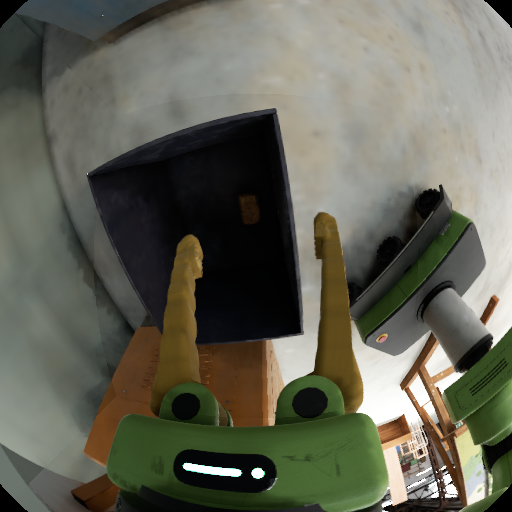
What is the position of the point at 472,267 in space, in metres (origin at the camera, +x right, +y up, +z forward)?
(0.809, -0.043, 0.466)

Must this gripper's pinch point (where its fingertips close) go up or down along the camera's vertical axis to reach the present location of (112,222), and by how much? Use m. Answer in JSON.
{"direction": "up", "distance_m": 0.048}

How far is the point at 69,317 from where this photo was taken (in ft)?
1.85

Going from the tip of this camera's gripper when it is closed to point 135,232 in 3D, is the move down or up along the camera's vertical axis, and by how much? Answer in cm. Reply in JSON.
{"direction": "up", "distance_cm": 3.5}

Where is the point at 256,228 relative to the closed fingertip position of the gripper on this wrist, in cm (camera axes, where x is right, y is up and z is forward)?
(0.2, 7.3, 49.6)

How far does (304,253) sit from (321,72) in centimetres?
61.8

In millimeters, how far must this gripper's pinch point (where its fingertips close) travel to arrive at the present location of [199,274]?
58

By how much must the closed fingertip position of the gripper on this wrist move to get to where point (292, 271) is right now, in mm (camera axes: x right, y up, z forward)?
(77, -50, 258)

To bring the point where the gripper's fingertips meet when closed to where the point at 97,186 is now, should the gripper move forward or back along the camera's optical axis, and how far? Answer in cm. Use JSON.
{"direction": "forward", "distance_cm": 11.5}

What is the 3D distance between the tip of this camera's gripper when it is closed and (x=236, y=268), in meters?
0.57

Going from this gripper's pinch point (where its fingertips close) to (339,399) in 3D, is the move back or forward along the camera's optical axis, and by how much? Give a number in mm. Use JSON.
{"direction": "back", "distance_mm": 131}

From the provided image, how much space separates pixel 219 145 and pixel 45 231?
2.467 feet

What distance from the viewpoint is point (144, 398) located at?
0.48 m

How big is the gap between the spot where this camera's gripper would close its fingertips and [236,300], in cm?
43.5

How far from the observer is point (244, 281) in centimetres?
65.6

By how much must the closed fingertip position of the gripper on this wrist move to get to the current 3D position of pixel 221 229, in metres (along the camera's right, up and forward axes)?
(-0.114, 0.070, 0.498)

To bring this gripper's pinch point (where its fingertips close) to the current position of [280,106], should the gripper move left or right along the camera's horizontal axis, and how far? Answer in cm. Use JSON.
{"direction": "right", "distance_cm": 7.1}

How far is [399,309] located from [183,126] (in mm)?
895

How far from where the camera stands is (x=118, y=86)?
16.46 inches

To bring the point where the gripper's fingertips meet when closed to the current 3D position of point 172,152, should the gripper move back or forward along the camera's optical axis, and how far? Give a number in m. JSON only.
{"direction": "forward", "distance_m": 0.259}
